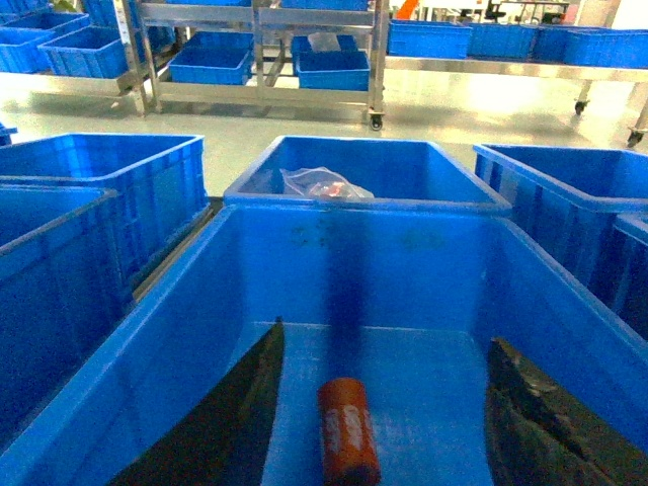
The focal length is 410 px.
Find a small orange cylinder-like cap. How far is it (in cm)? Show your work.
Pixel: (347, 430)
Edge pixels: (322, 434), (372, 430)
Size in the image = sqrt((372 - 322)^2 + (434 - 430)^2) = 50 px
Real size: about 4.2 cm
Depth = focal length * real size / size in the image = 410 * 4.2 / 50 = 34.4 cm
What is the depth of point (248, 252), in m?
0.477
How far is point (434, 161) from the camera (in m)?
0.828
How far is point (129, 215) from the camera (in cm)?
58.7
